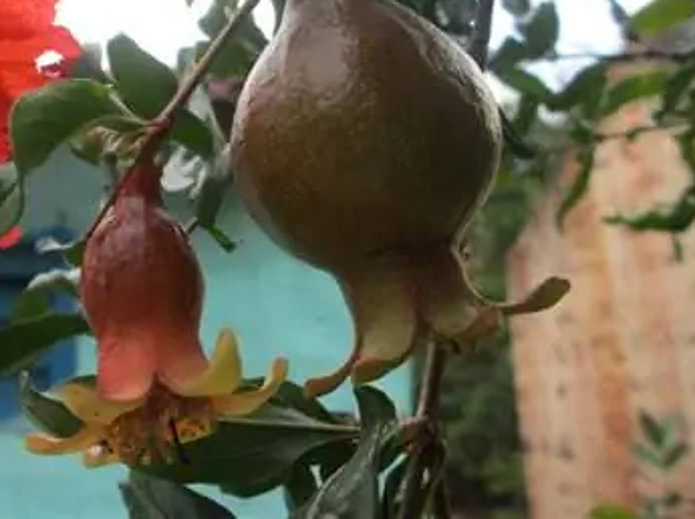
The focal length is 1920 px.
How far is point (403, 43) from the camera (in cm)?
31.2
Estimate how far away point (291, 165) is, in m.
0.304
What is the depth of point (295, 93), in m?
0.310
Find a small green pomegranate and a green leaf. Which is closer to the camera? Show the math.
Small green pomegranate: pixel (373, 163), depth ≈ 30.0 cm
Green leaf: pixel (252, 449), depth ≈ 38.9 cm
Depths: 30.0 < 38.9
Closer to the camera: small green pomegranate
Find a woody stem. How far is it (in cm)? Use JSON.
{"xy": [220, 41], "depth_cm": 32.4}
